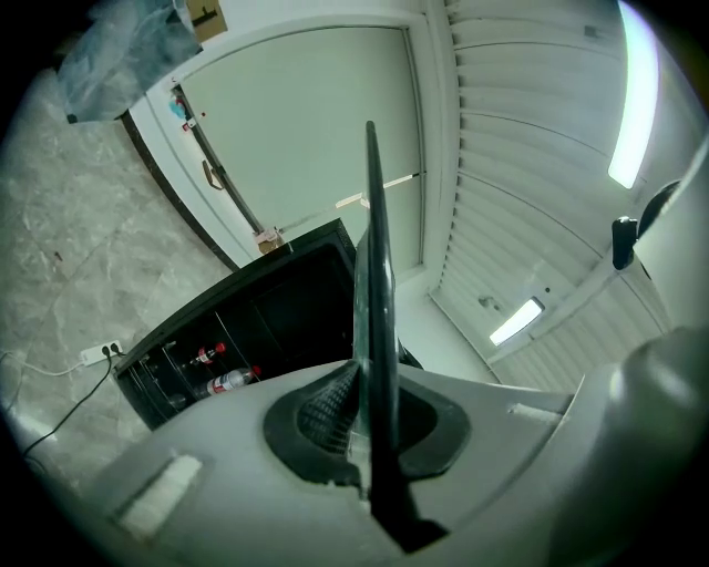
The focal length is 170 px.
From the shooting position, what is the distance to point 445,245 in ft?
8.48

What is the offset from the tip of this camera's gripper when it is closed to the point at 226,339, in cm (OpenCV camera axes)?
(-42.8, 14.1, 33.7)

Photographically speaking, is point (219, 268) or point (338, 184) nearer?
point (219, 268)

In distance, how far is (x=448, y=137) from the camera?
4.422ft

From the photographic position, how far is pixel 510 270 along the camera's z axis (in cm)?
162.6

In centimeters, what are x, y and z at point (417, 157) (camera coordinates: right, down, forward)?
(73.3, -147.5, 169.3)

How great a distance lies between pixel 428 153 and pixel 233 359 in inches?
98.72

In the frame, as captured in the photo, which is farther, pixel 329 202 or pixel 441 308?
pixel 441 308

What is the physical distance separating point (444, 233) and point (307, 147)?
2.18 meters

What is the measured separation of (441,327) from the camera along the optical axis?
125.56 inches

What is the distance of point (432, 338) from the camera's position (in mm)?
3117

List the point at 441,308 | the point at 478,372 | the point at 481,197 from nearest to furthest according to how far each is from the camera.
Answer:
the point at 481,197 → the point at 478,372 → the point at 441,308

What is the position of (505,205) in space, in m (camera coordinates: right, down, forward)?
(1.576, -0.787, 1.331)

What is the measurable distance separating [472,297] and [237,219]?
11.407 ft

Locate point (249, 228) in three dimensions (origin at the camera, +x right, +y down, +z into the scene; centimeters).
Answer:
(-111.9, -53.9, 155.1)

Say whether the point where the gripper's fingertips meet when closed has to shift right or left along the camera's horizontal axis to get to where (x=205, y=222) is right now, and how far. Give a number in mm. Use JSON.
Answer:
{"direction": "left", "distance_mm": 1320}

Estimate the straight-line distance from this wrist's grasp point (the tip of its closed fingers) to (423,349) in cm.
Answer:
348.5

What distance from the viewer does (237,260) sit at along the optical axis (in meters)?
1.52

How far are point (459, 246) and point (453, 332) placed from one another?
1.80 meters

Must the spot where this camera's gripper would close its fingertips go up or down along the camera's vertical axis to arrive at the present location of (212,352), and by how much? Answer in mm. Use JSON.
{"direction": "down", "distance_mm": 190}

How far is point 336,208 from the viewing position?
1806mm

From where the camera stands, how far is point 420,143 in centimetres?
156.7

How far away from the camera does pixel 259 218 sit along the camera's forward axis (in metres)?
1.55

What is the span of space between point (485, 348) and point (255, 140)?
437.7 centimetres

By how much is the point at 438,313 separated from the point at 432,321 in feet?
0.72

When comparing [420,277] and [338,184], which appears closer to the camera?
[338,184]

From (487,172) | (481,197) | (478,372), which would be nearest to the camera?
(487,172)
